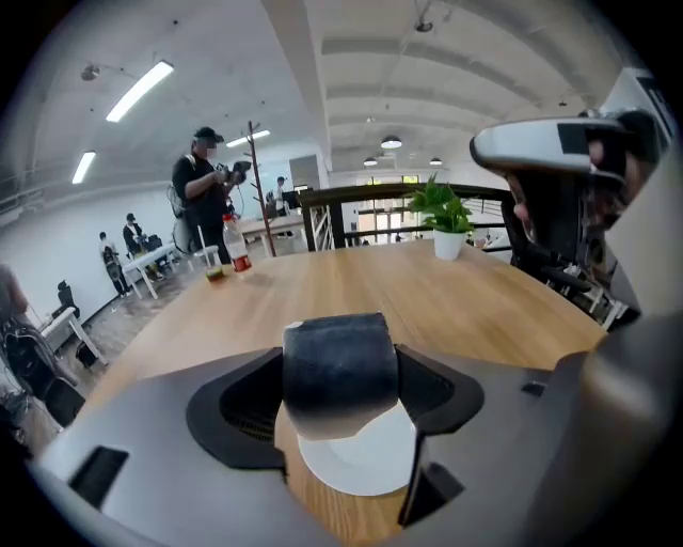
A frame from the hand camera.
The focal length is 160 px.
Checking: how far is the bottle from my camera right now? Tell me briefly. Approximately 44.5cm.
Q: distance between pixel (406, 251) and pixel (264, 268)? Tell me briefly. Estimated: 53.9cm.
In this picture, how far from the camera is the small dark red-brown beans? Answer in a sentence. I can't find the small dark red-brown beans in this picture.
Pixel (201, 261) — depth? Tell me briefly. Roughly 48.7cm.
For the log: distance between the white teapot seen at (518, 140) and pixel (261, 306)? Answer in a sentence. This image doesn't seem to have a white teapot in it.
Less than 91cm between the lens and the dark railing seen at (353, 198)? Yes
